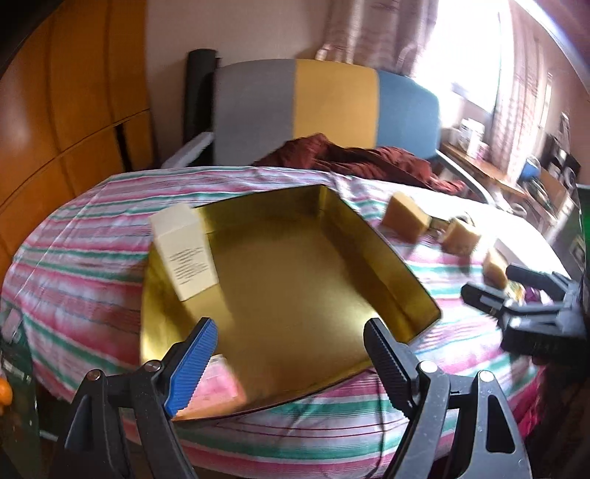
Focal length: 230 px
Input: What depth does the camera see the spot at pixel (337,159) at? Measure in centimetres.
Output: Looks like 63.1 cm.
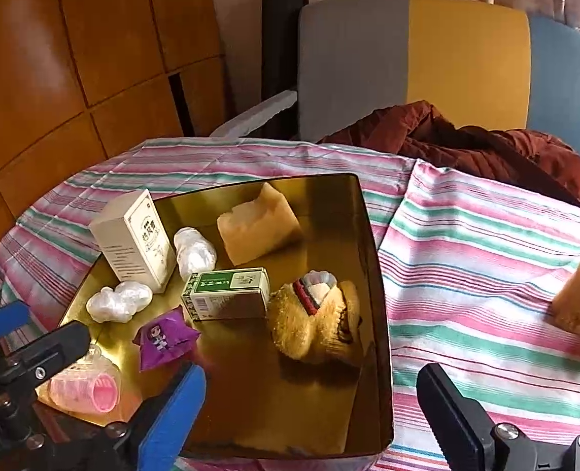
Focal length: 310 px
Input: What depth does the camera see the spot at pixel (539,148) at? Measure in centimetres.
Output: Looks like 43.8 cm.
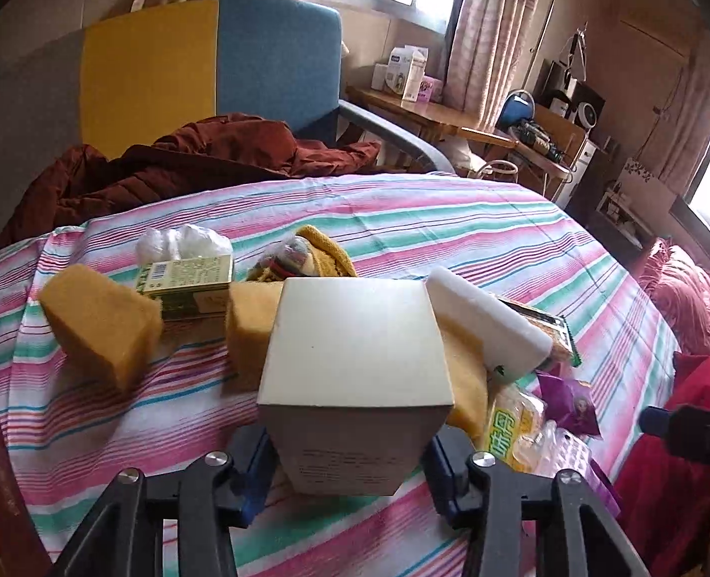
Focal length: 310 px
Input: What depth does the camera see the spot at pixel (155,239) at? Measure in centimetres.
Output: Looks like 19.3 cm.
